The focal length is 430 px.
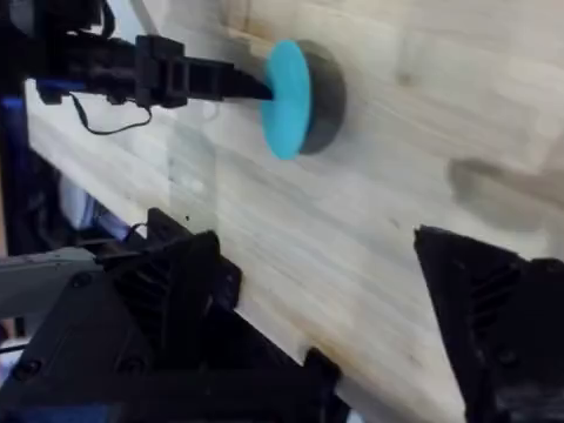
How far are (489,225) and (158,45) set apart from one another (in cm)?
33.4

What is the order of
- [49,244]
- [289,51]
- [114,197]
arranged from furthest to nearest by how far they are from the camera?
1. [49,244]
2. [114,197]
3. [289,51]

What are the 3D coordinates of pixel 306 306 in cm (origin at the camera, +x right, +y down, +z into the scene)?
(2.9, 11.2, 51.0)

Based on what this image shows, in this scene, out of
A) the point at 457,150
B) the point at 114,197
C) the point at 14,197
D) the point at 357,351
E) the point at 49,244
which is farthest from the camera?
the point at 49,244

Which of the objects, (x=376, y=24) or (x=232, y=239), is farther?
(x=232, y=239)

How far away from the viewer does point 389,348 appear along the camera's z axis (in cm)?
44.2

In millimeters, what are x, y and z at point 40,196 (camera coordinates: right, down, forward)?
(-754, -47, 1408)

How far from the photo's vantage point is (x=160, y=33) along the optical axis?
1.861 feet

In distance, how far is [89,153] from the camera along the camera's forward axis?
77.6 centimetres

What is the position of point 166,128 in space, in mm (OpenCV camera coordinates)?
(-160, -116, 610)

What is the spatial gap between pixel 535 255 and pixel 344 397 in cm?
28.6

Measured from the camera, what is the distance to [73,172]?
0.838 m

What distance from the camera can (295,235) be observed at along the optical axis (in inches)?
19.43

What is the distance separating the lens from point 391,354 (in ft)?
1.448

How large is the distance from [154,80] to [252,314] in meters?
0.323

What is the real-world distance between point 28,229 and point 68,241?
0.122m

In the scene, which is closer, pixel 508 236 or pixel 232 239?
pixel 508 236

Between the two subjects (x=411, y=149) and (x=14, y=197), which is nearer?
(x=411, y=149)

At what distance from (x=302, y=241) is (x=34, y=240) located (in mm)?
1288

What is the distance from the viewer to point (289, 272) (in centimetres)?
51.5

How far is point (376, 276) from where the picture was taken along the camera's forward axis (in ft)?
1.416

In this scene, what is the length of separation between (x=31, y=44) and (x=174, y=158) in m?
0.249

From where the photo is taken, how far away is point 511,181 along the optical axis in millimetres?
323
